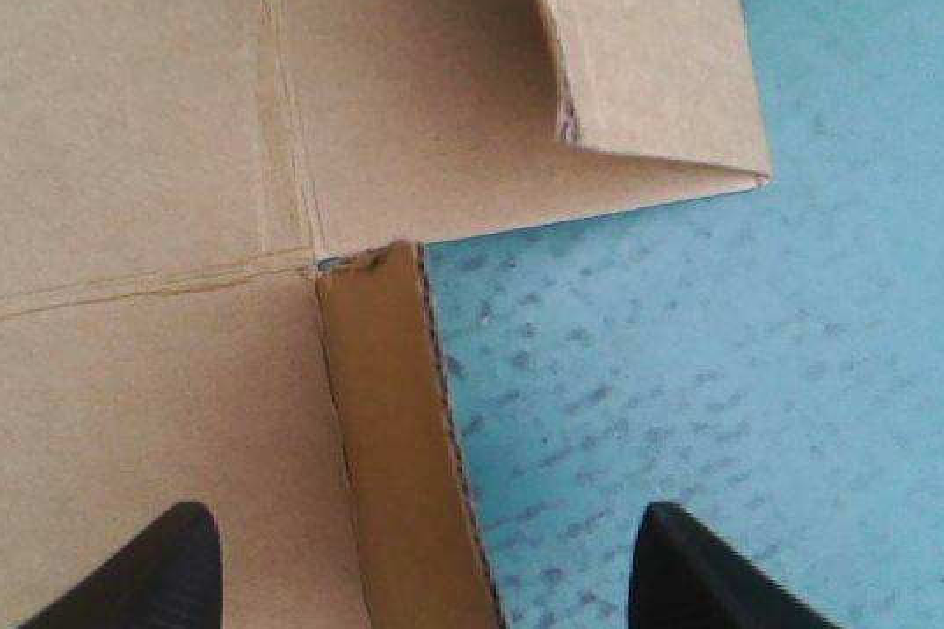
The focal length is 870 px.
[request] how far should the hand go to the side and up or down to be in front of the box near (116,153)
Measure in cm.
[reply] left: 6.6 centimetres; up: 4.4 centimetres
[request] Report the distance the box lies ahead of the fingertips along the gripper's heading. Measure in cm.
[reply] 8.8 centimetres
